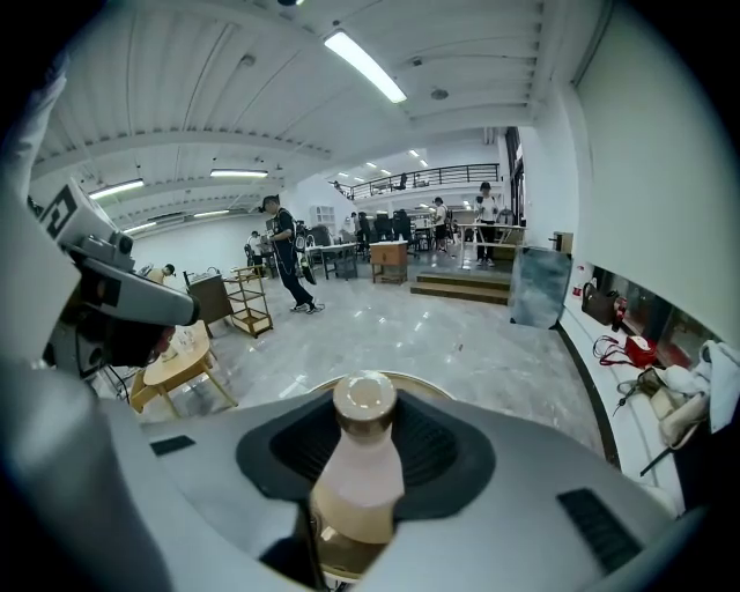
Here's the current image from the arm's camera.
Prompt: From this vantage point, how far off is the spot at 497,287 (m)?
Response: 2.23 m

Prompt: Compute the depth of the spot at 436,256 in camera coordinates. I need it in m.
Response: 4.08 m

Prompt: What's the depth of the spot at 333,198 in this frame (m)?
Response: 4.73 m

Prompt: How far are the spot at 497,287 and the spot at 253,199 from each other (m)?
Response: 6.77 m

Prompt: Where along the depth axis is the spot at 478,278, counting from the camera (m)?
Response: 2.41 m

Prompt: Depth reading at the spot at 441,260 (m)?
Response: 3.59 m

